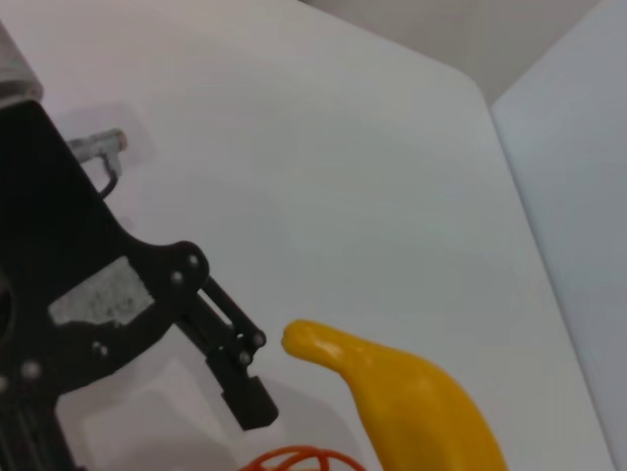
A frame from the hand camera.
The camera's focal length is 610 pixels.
Input: What distance is the spot at pixel (208, 156) from the camera at?
Output: 15.2 inches
Input: Find the distance between the spot at pixel (557, 204) and the camera.
Output: 20.4 inches
Input: If I'm looking through this camera, how far away is the spot at pixel (59, 347)?
Output: 7.2 inches
Input: Estimate, in the real 3D scene, the distance from the spot at pixel (456, 28) to the spot at pixel (59, 347).
Output: 29.1 inches
Input: Work out how far the spot at pixel (132, 55) is from the camera's viewpoint.
Output: 15.9 inches
Input: how far away is the spot at pixel (456, 28) from the camera in this shot
Output: 31.7 inches
Input: Is the spot at pixel (556, 162) out past 50 inches from the camera?
Output: Nope
Input: Depth to the spot at pixel (414, 165), please.
Output: 19.3 inches
